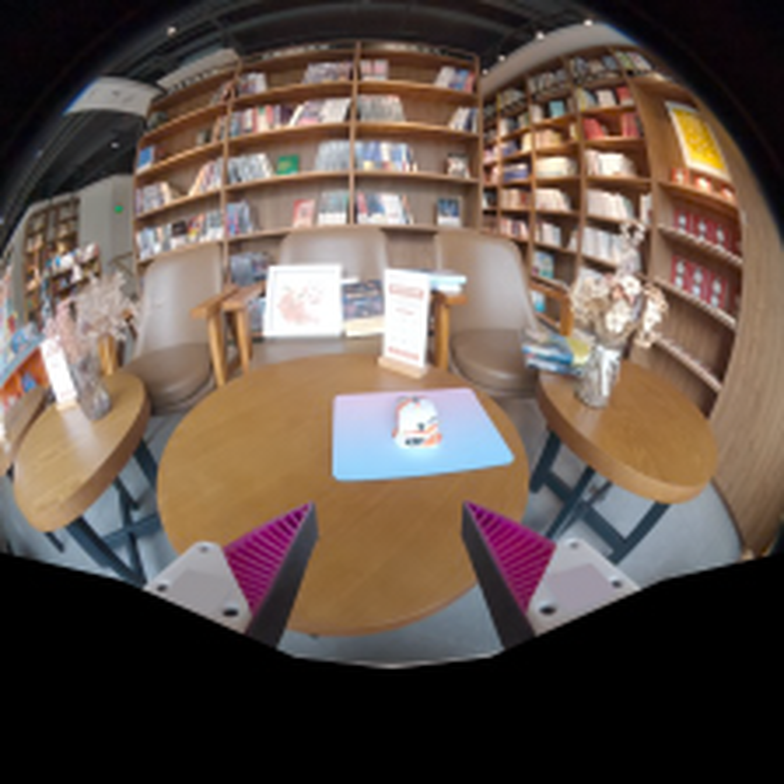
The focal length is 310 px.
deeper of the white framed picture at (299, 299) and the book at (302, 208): The book.
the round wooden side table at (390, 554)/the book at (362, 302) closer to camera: The round wooden side table.
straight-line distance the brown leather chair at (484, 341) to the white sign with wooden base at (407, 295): 603 mm.
